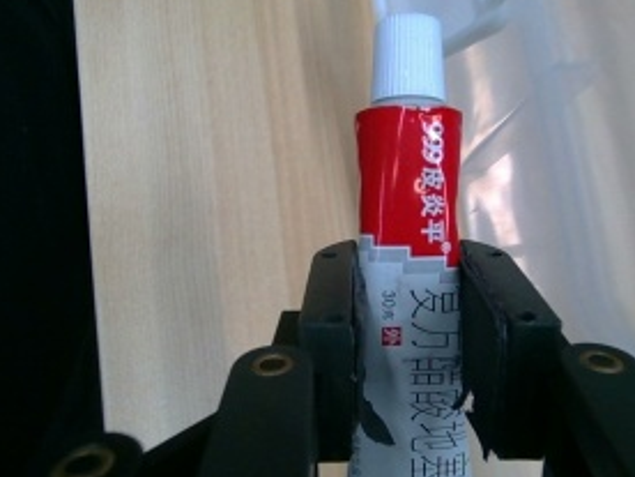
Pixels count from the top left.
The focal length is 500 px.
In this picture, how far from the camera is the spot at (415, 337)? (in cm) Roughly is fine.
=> 9 centimeters
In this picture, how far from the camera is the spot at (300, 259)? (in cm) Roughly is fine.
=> 23 centimeters
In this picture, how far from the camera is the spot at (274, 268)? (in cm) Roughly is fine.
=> 23 centimeters
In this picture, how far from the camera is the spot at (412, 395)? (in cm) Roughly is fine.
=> 9 centimeters
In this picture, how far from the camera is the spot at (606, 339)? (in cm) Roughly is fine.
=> 23 centimeters
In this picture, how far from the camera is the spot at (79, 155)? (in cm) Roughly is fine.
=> 24 centimeters
